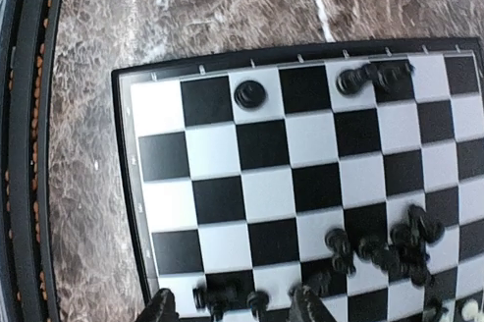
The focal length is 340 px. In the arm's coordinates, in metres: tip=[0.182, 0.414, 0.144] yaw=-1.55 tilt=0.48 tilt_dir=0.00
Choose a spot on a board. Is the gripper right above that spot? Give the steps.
Board: pixel (237, 190)
Going straight down, the gripper lands at: (233, 221)
Offset right in the picture ~ 0.001 m
Offset up in the picture ~ 0.020 m
Picture right, in the arm's axes = (cos(yaw), sin(yaw)) = (cos(-1.55), sin(-1.55)) = (0.021, -1.000)
Picture up, in the arm's axes = (-sin(yaw), cos(yaw)) = (1.000, 0.021)
Move = offset right * picture right + offset up * picture up = 0.001 * (0.021, -1.000) + 0.020 * (1.000, 0.021) = (0.020, -0.001) m
New position = tip + move = (0.182, 0.414) + (0.020, -0.001) = (0.202, 0.413) m
Length of the move = sqrt(0.020**2 + (-0.001)**2) = 0.02002 m
Lined up (within 0.02 m)? 0.02002 >= 0.02, so no
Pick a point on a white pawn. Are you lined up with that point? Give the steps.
White pawn: pixel (470, 311)
Going straight down, the gripper lands at: (233, 221)
Offset right in the picture ~ 0.191 m
Offset up in the picture ~ -0.089 m
Picture right, in the arm's axes = (cos(yaw), sin(yaw)) = (cos(-1.55), sin(-1.55)) = (0.021, -1.000)
Picture up, in the arm's axes = (-sin(yaw), cos(yaw)) = (1.000, 0.021)
Move = offset right * picture right + offset up * picture up = 0.191 * (0.021, -1.000) + (-0.089) * (1.000, 0.021) = (-0.085, -0.193) m
New position = tip + move = (0.182, 0.414) + (-0.085, -0.193) = (0.097, 0.221) m
Length of the move = sqrt((-0.085)**2 + (-0.193)**2) = 0.211 m
Lined up (within 0.02 m)? 0.211 >= 0.02, so no
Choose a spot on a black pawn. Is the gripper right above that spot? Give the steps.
Black pawn: pixel (249, 93)
Going straight down, the gripper lands at: (233, 221)
Offset right in the picture ~ 0.010 m
Offset up in the picture ~ 0.081 m
Picture right, in the arm's axes = (cos(yaw), sin(yaw)) = (cos(-1.55), sin(-1.55)) = (0.021, -1.000)
Picture up, in the arm's axes = (-sin(yaw), cos(yaw)) = (1.000, 0.021)
Move = offset right * picture right + offset up * picture up = 0.010 * (0.021, -1.000) + 0.081 * (1.000, 0.021) = (0.081, -0.008) m
New position = tip + move = (0.182, 0.414) + (0.081, -0.008) = (0.263, 0.406) m
Length of the move = sqrt(0.081**2 + (-0.008)**2) = 0.081 m
Lined up (within 0.02 m)? 0.081 >= 0.02, so no
